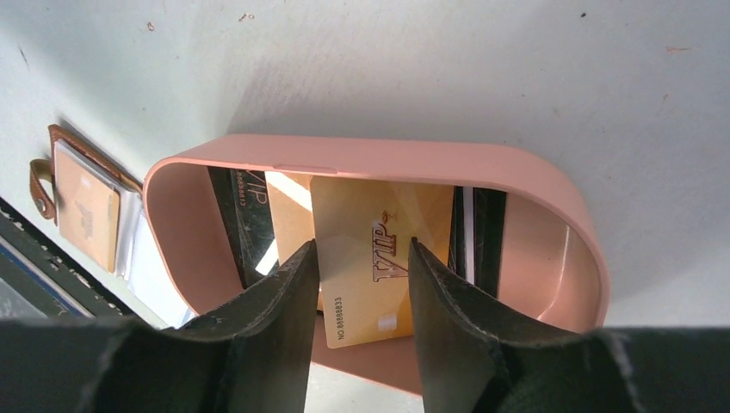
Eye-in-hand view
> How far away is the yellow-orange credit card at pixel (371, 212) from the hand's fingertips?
about 16 millimetres
